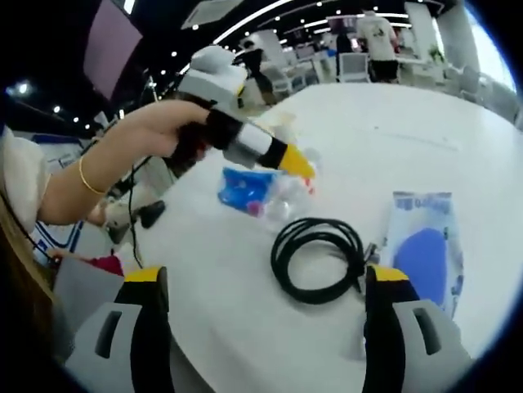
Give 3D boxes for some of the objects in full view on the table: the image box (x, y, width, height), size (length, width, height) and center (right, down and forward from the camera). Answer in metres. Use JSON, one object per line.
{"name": "coiled black cable", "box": [270, 218, 95, 87], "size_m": [0.116, 0.112, 0.028], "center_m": [0.067, 0.067, 0.187]}

